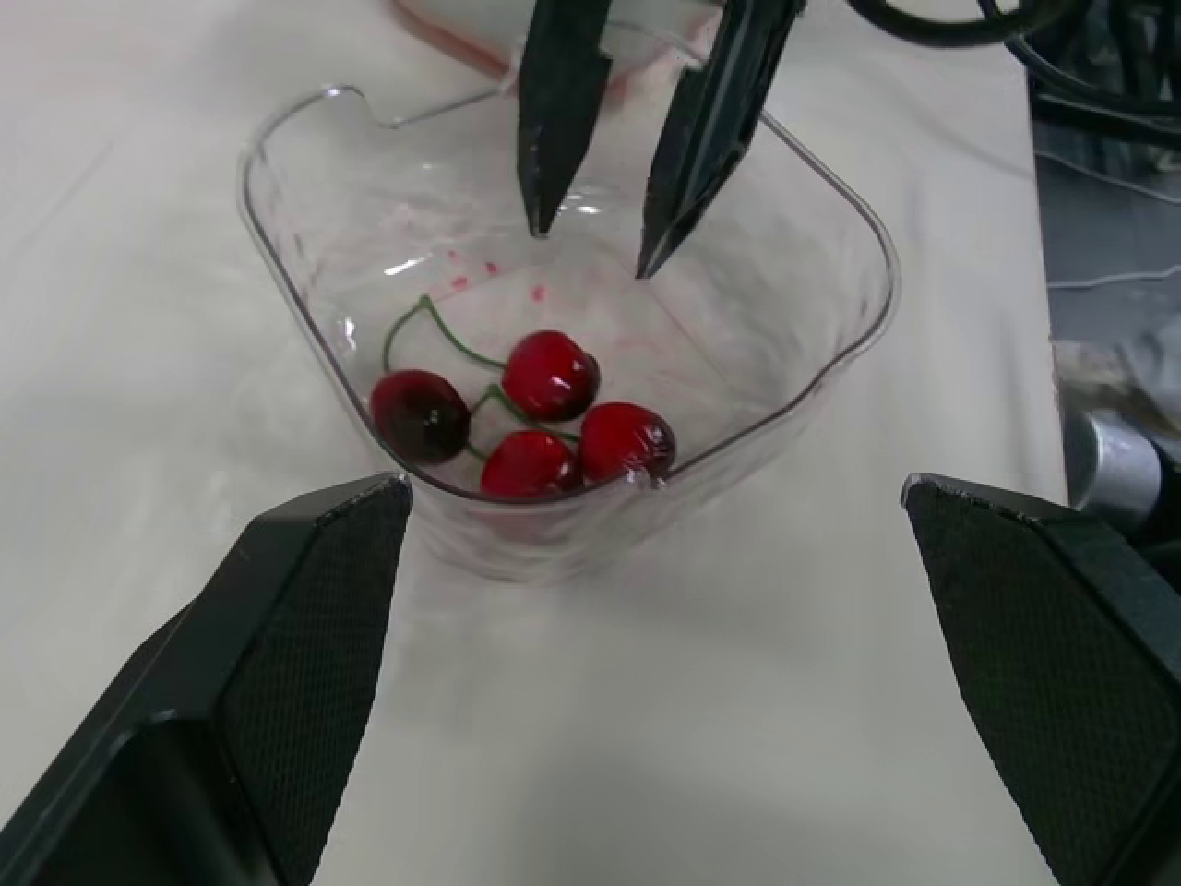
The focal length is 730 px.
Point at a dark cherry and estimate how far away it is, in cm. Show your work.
Pixel: (419, 414)
Edges: (392, 373), (449, 458)
Apparent size = sqrt((449 - 392)**2 + (458 - 373)**2) = 102 px
Physical size ~ 3.2 cm
Depth = focal length * physical size / apparent size = 730 * 3.2 / 102 = 22.9 cm
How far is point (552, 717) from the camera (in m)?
0.20
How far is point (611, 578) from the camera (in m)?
0.23
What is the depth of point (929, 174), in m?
0.34
